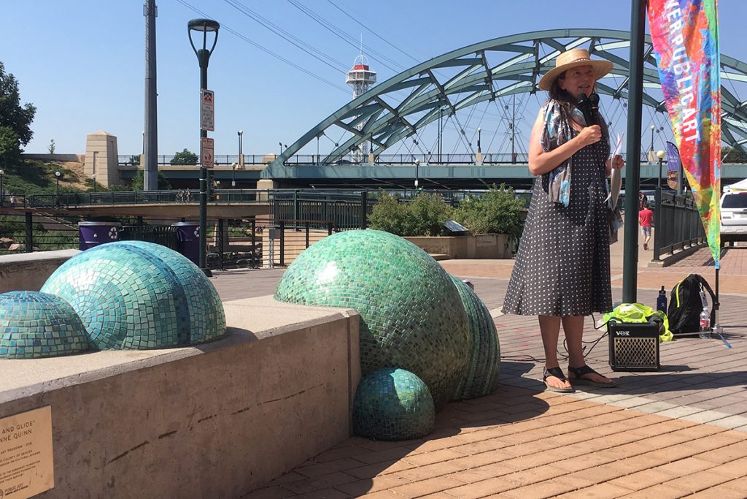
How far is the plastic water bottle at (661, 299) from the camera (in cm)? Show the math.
Edge pixels: (663, 285), (663, 313)
Physical span: about 28.9 cm
Span in the image = 313 - 285 = 28 px
Focal length: about 730 px
Distance = focal length * physical span / span in the image = 730 * 28.9 / 28 = 753.5 cm
